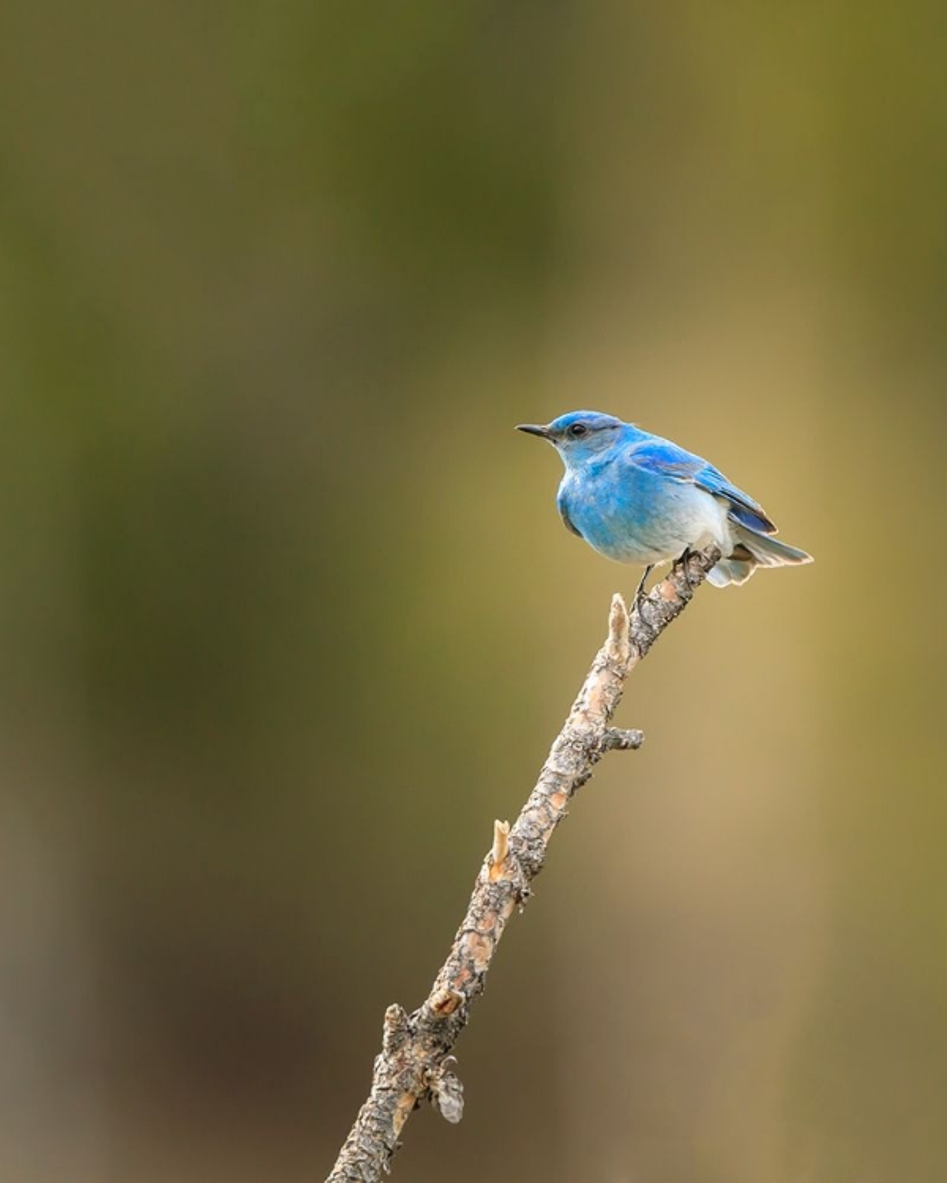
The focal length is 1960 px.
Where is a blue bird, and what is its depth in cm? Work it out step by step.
Position in the image: (657, 499)
Edge pixels: (518, 429), (808, 562)
Apparent span = √((808 - 518)² + (562 - 429)²) = 319 px
Actual span ≈ 16.5 cm
Depth = focal length · actual span / apparent span = 1960 · 16.5 / 319 = 101.4 cm
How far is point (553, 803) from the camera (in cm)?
77.9
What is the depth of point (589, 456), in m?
1.053
